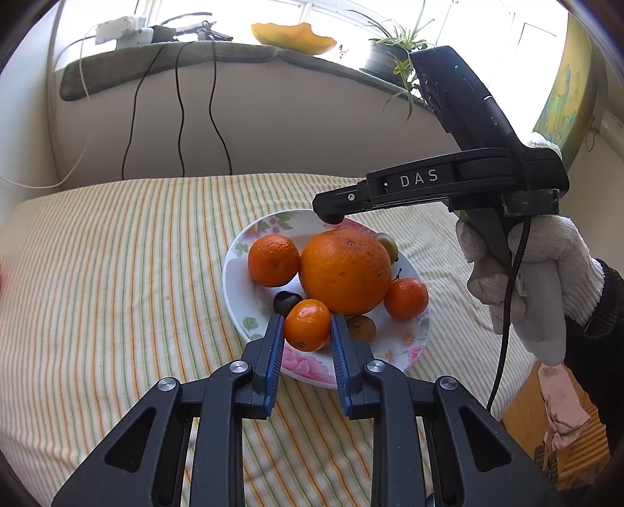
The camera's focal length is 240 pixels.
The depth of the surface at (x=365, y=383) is 0.074 m.
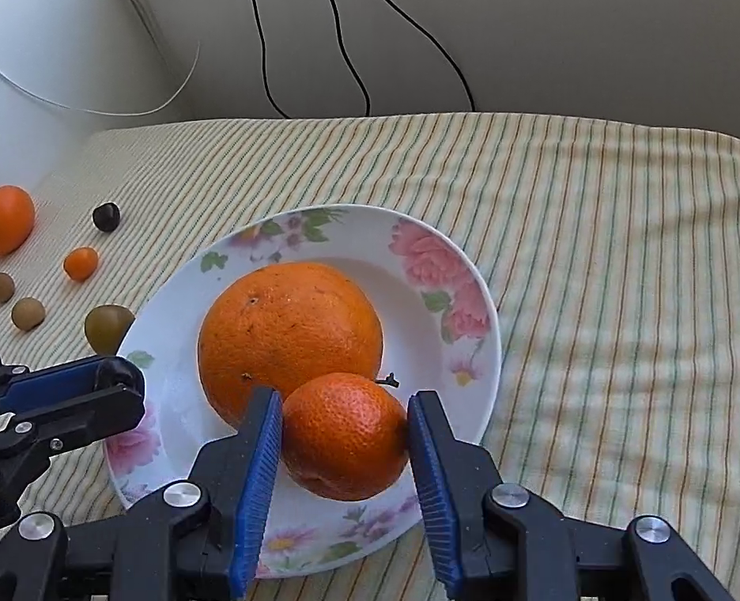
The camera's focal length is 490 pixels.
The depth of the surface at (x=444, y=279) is 0.204 m.
